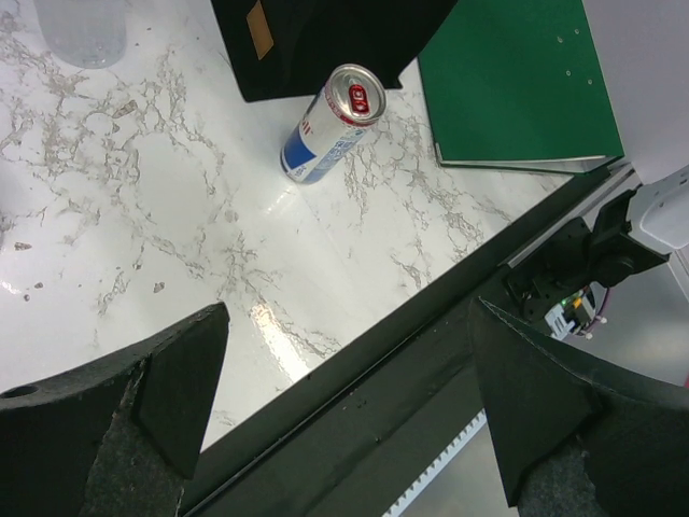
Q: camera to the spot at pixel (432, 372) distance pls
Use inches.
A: 18.2 inches
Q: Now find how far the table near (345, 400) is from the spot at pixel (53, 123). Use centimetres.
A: 36.1 centimetres
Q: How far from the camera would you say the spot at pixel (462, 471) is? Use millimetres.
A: 455 millimetres
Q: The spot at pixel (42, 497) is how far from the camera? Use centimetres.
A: 6.4 centimetres
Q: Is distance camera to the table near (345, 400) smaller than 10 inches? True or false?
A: false
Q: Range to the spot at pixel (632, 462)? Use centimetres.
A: 6.3 centimetres
